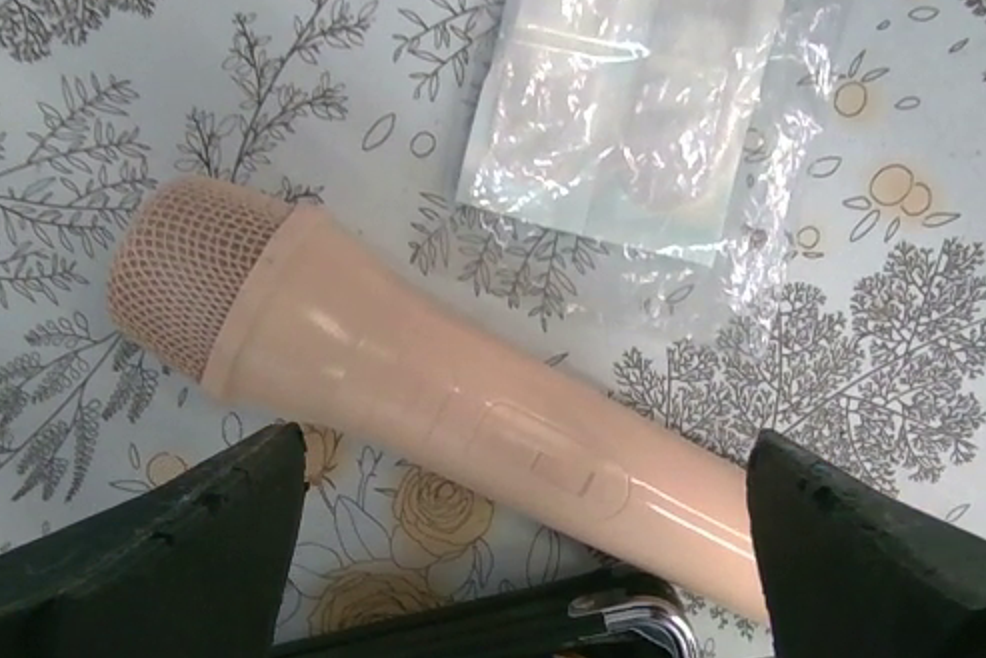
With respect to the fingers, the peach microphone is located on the left.
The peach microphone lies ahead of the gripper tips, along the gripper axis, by thirty-six millimetres.
